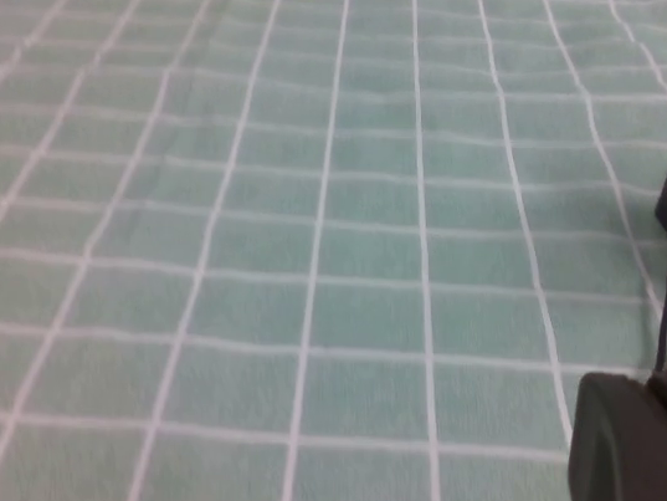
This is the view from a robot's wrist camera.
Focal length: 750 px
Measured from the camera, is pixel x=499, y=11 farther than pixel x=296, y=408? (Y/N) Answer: Y
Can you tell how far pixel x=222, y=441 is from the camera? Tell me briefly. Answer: The image puts pixel x=222, y=441 at a depth of 10.2 inches.
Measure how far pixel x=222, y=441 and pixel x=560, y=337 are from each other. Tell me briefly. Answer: distance from pixel x=222, y=441 to pixel x=560, y=337 is roughly 5.4 inches
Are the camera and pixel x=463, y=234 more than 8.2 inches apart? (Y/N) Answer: Y
